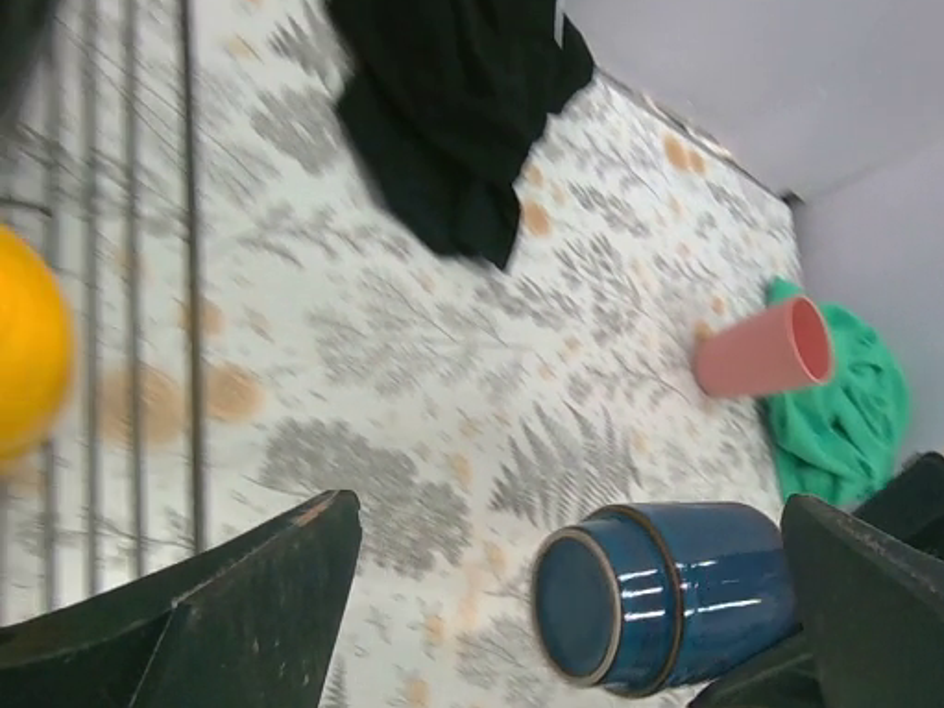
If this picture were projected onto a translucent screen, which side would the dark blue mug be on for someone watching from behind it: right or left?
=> Left.
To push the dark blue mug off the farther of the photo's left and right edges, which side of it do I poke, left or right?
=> Right.
